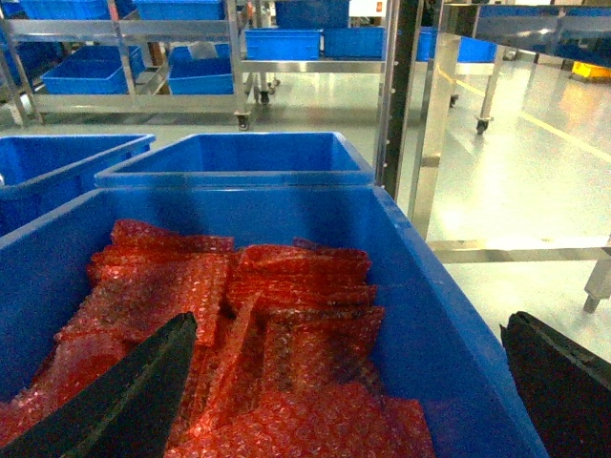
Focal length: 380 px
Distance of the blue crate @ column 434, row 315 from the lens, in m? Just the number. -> 0.233
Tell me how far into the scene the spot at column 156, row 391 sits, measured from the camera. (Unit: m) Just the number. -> 0.079
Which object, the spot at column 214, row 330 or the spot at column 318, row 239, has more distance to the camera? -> spot at column 318, row 239
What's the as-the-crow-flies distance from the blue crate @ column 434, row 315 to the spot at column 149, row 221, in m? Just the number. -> 0.363
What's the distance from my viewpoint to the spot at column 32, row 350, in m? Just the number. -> 0.317
